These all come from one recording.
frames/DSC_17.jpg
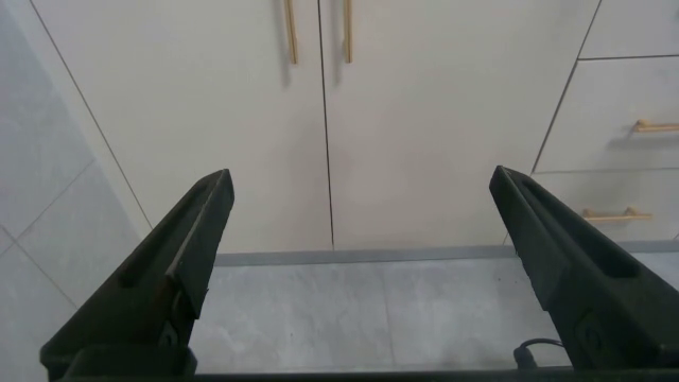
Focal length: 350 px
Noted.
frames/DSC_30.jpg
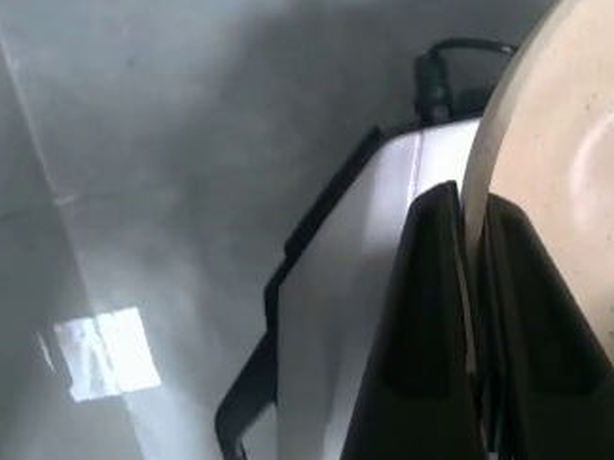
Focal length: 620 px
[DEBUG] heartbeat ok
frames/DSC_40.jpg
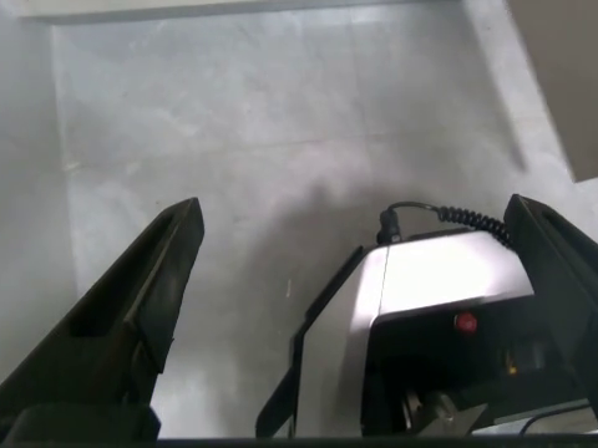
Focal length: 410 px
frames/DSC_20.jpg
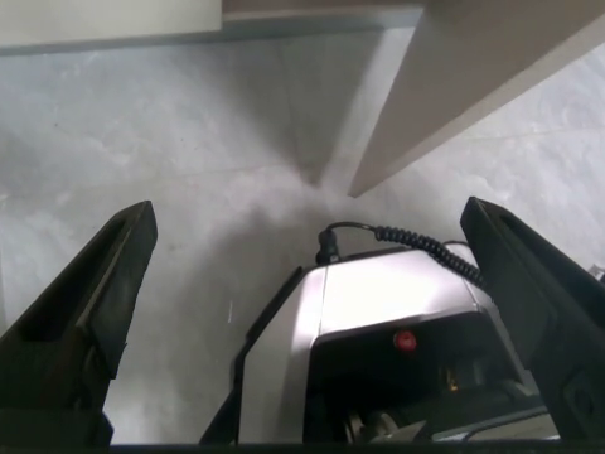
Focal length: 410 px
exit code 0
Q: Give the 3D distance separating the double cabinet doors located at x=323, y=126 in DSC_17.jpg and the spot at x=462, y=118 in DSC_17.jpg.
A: They're about 25.2 cm apart.
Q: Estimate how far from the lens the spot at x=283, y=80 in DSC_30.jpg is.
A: It's roughly 65.6 cm from the lens.
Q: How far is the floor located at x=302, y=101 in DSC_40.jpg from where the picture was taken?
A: The camera is 81.3 cm from the floor located at x=302, y=101 in DSC_40.jpg.
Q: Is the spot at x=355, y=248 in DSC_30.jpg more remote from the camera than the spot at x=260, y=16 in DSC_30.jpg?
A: Nope
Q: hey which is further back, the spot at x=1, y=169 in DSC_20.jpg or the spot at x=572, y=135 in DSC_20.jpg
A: The spot at x=572, y=135 in DSC_20.jpg is further.
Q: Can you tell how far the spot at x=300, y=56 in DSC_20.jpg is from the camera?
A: That's 87.0 cm.
